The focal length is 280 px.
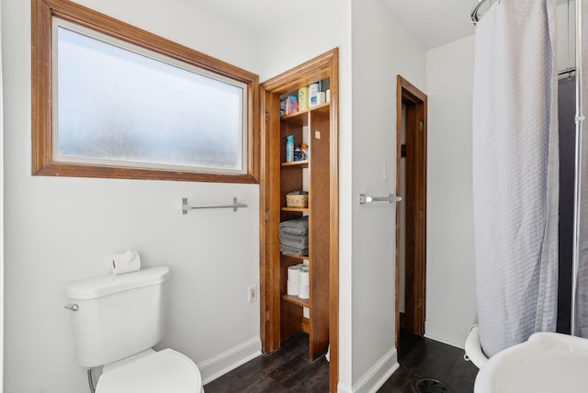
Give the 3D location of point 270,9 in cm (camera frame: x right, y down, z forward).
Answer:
(-15, -116, 177)

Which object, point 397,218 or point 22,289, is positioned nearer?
point 22,289

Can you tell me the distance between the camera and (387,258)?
186 centimetres

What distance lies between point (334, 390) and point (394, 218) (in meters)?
1.11

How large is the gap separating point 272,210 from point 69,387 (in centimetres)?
139

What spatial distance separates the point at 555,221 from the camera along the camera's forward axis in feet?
3.05

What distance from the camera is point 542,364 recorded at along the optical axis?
77 cm

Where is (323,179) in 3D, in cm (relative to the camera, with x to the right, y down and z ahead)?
(21, -12, 202)

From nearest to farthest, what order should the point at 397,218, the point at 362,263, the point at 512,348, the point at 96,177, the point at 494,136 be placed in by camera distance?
the point at 512,348 → the point at 494,136 → the point at 96,177 → the point at 362,263 → the point at 397,218

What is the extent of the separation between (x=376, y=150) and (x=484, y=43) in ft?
2.41

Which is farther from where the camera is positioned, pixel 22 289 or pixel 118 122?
pixel 118 122

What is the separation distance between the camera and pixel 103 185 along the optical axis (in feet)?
4.58

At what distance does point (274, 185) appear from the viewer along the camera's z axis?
82.0 inches

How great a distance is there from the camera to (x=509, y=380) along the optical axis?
708mm

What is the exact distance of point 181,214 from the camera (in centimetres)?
167

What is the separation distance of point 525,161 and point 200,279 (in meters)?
1.71

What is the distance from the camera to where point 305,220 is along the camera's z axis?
2.08 metres

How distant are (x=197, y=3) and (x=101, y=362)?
1.95 metres

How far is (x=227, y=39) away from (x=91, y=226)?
4.59 feet

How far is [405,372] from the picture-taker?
186cm

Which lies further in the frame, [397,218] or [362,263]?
[397,218]

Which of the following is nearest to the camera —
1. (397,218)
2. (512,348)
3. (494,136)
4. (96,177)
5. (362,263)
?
(512,348)

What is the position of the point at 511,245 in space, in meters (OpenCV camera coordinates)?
(0.76, 0.17, 1.00)
